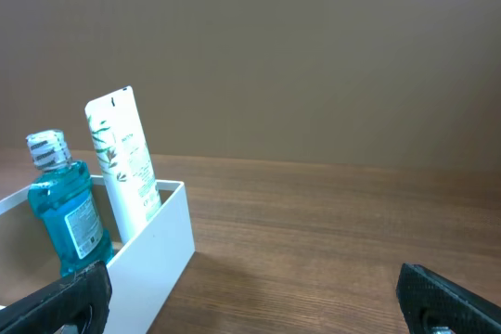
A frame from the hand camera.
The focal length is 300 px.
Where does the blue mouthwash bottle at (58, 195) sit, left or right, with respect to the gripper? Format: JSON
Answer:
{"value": "left"}
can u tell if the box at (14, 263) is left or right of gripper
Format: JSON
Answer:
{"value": "left"}
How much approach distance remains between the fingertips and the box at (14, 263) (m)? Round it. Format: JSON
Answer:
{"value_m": 0.19}
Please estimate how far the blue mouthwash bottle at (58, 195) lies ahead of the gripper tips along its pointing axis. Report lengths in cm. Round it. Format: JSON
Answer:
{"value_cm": 18}
